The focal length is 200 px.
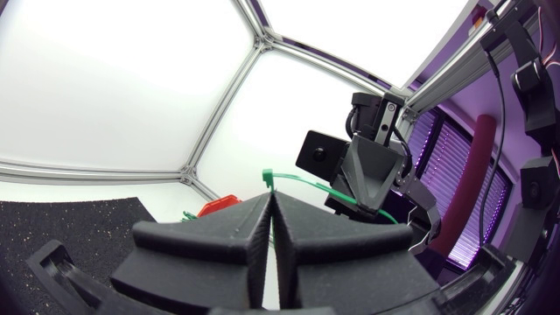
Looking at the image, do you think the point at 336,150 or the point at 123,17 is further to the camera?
the point at 123,17

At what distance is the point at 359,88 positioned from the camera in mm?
761

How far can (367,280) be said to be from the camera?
0.037m

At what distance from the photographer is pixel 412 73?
503 millimetres

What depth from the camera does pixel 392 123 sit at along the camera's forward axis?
0.515 ft

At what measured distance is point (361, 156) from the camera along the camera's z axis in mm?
151

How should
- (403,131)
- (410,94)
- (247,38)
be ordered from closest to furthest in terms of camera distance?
(410,94), (403,131), (247,38)

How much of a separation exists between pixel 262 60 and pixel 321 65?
0.914 ft

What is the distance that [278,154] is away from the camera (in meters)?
0.813

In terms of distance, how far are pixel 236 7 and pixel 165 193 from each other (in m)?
0.762

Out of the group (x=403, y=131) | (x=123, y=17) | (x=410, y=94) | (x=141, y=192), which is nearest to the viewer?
(x=123, y=17)

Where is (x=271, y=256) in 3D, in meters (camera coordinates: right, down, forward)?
(0.000, 0.423, 0.650)

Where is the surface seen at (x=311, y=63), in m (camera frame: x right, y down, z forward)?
(0.175, -0.355, 0.826)

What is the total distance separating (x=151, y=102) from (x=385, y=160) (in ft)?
2.143

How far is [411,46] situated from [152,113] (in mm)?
832

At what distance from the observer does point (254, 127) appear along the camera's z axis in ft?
2.798

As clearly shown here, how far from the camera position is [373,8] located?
37.6cm

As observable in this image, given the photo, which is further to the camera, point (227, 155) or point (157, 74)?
point (227, 155)

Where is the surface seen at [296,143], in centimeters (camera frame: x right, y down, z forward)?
(9.9, 0.1, 80.0)

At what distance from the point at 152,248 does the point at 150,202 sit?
2.124 ft

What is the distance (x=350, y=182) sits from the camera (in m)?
0.126

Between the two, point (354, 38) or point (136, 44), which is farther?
point (354, 38)

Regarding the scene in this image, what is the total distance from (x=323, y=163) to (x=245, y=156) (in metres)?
0.666
